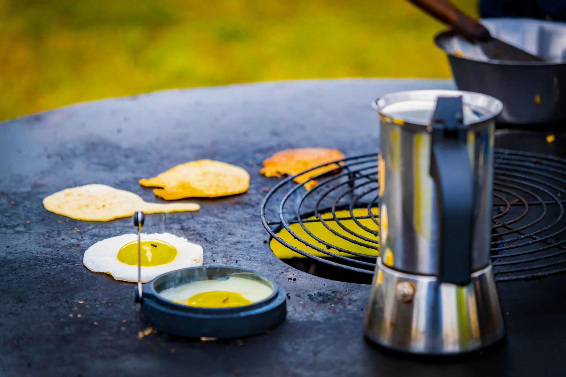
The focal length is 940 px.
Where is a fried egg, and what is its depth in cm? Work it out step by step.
Location: (150, 255)
Edges: (83, 259), (201, 252)
Size in the image = √((201 − 83)² + (259 − 252)²) = 118 px
True size ≈ 10.1 cm
Depth = focal length × true size / size in the image = 940 × 10.1 / 118 = 80.5 cm
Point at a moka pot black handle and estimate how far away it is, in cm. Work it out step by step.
Location: (452, 191)
Edges: (447, 98), (459, 285)
Size in the image = √((459 − 447)² + (285 − 98)²) = 187 px
True size ≈ 12.1 cm
Depth = focal length × true size / size in the image = 940 × 12.1 / 187 = 60.8 cm
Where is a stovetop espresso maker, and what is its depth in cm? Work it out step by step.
Location: (435, 224)
Edges: (432, 353), (437, 90)
Size in the image = √((437 − 432)² + (353 − 90)²) = 263 px
True size ≈ 17.9 cm
Depth = focal length × true size / size in the image = 940 × 17.9 / 263 = 64.0 cm
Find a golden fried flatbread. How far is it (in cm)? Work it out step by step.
Location: (105, 203)
Edges: (43, 201), (199, 207)
Size in the image = √((199 − 43)² + (207 − 201)²) = 156 px
True size ≈ 15.5 cm
Depth = focal length × true size / size in the image = 940 × 15.5 / 156 = 93.4 cm
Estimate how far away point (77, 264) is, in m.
0.806
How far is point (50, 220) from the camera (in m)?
0.898
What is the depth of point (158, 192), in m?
0.964
